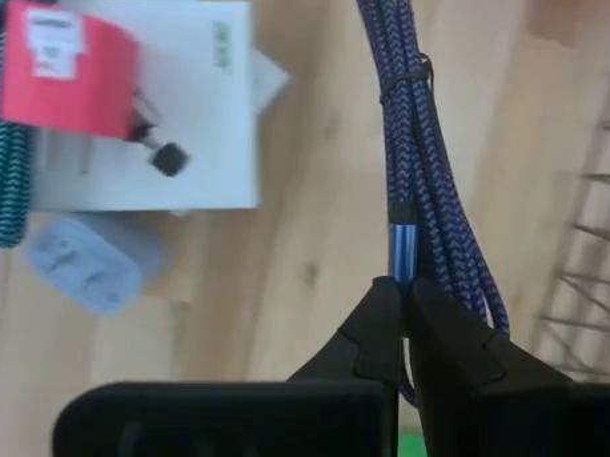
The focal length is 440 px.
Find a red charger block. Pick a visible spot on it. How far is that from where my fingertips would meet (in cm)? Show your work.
Where the fingertips would meet: pixel (404, 293), depth ≈ 10.9 cm
Red charger block: pixel (71, 55), depth ≈ 13.8 cm
Forward = object depth - fingertip depth = 13.8 - 10.9 = 2.9 cm
Right of the fingertips ≈ -10.4 cm
Down from the fingertips ≈ -7.1 cm
Straight-line distance = √(forward² + right² + down²) = √(2.9² + (-10.4)² + (-7.1)²) = 12.9 cm
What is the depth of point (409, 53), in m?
0.11
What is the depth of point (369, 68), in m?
0.22
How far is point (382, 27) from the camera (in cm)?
11.6
